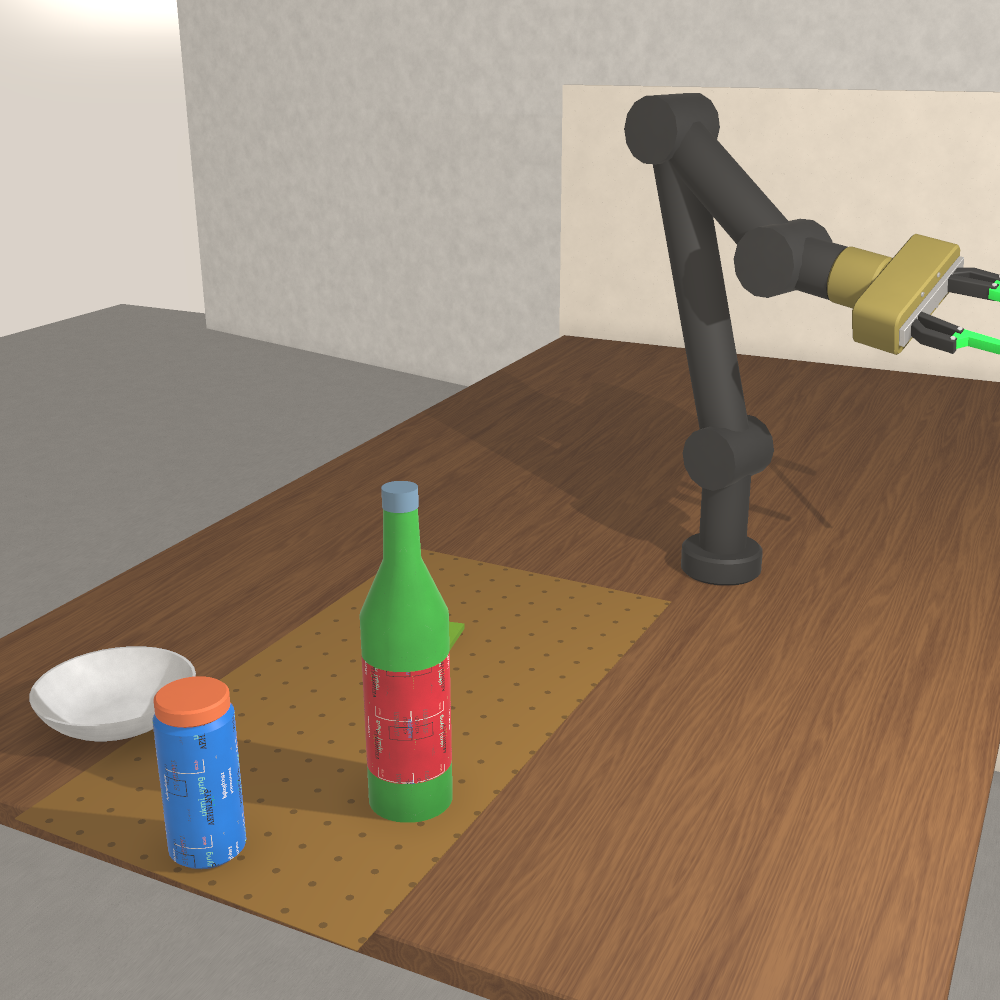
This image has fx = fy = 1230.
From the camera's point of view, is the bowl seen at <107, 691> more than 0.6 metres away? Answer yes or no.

Yes.

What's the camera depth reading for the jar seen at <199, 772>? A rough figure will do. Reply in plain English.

I'd estimate 1.0 metres.

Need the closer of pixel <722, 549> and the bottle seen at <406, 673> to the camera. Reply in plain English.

The bottle seen at <406, 673>, I think.

